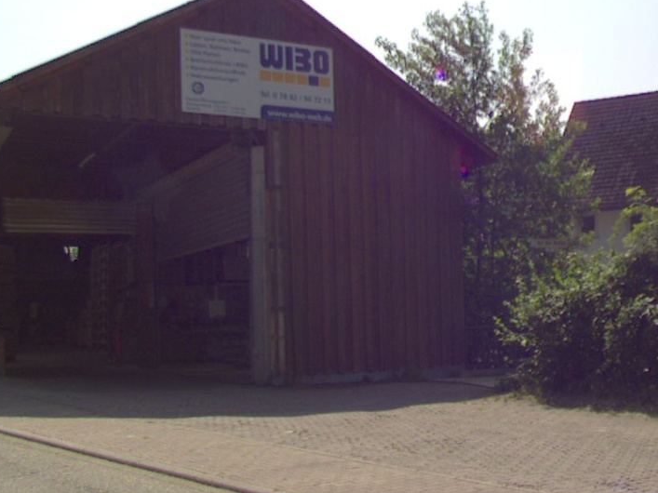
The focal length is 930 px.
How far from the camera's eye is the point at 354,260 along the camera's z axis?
61.6 feet

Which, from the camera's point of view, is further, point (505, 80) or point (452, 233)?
point (505, 80)

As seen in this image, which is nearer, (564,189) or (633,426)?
(633,426)

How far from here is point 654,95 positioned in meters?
43.2

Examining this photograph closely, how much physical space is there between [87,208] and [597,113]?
90.4 ft

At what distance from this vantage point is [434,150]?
19.9 m

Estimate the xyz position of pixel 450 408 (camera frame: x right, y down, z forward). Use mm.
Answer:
(1757, 2268, 13233)

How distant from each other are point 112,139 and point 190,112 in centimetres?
230

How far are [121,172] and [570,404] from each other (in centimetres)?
1360

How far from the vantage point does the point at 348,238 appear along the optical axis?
739 inches

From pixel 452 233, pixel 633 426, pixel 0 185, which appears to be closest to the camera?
pixel 633 426

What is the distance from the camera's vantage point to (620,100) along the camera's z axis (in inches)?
1748

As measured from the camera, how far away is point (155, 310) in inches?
1017

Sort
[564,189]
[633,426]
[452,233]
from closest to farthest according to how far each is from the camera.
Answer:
[633,426] < [452,233] < [564,189]

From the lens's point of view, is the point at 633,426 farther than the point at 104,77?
No

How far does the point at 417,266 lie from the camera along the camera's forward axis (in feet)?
63.6

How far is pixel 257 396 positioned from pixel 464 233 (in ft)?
21.4

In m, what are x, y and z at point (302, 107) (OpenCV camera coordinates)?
(-0.47, -2.65, 18.57)

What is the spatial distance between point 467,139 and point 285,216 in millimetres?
4425

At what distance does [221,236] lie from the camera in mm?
20455

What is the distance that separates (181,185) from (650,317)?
1285 cm

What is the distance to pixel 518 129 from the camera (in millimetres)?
20193

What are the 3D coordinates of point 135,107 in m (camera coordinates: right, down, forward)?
(-3.34, -2.39, 17.33)
